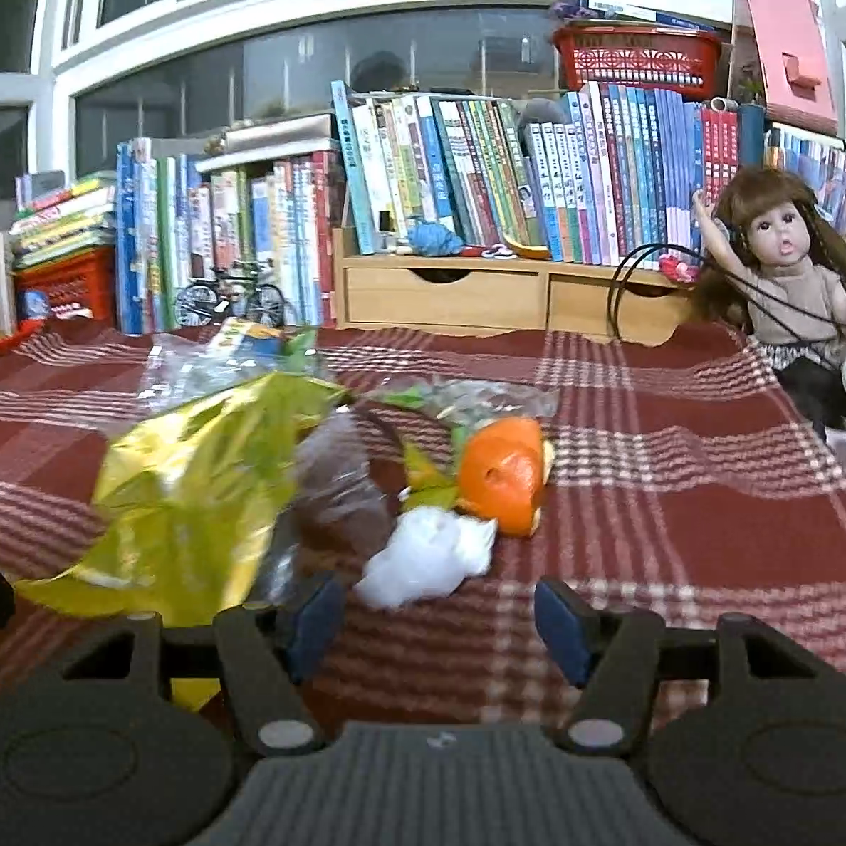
**Question:** When swapping the doll and the orange peel, which object travels toward the right of the frame: the orange peel or the doll?
**Answer:** the orange peel

**Question:** Reading across the image the way English is read, which one comes later, the orange peel or the doll?
**Answer:** the doll

**Question:** After a quarter turn clockwise of the image, which of the doll or the orange peel lies closer to the left edge?
**Answer:** the orange peel

**Question:** With pixel rows counted downward from the top edge, which has the larger row number, the doll or the orange peel?
**Answer:** the orange peel

